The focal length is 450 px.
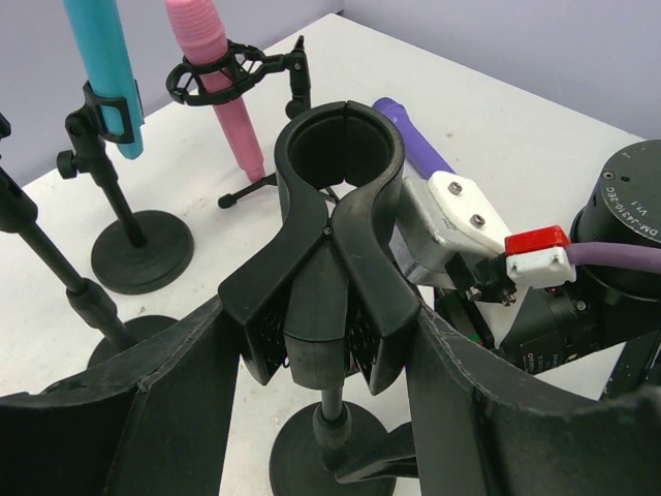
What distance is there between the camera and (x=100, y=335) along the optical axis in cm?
46.8

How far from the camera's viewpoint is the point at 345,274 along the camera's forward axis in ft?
0.385

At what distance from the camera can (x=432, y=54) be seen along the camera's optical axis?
798 millimetres

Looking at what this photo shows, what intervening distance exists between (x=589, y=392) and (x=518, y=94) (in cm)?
49.5

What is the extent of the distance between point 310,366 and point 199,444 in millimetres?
32

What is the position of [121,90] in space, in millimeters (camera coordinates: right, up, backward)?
(-166, 125, -356)

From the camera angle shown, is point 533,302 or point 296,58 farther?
point 296,58

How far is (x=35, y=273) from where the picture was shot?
517 mm

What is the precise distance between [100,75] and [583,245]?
35.0cm

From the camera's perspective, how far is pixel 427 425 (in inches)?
4.16

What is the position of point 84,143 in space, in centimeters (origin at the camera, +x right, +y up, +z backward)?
(-21.7, 9.2, -39.7)

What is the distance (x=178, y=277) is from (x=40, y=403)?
48.2 centimetres

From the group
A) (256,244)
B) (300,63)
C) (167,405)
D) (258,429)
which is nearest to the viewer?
(167,405)

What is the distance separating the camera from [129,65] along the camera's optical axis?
1.159 feet

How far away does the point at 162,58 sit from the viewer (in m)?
0.680

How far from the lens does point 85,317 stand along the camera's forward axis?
1.113 ft

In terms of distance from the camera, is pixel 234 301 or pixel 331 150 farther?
pixel 331 150

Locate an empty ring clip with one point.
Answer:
(338,155)
